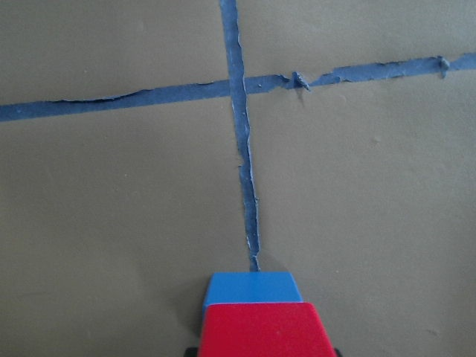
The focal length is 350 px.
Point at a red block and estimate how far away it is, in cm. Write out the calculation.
Position in the image: (280, 329)
Endpoints: (202, 329), (324, 329)
Size in the image = 324 - 202 = 122 px
True size ≈ 4.9 cm
Depth = focal length × true size / size in the image = 350 × 4.9 / 122 = 14.1 cm
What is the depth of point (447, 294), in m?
0.22
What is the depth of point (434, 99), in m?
0.21
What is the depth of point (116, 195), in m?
0.21
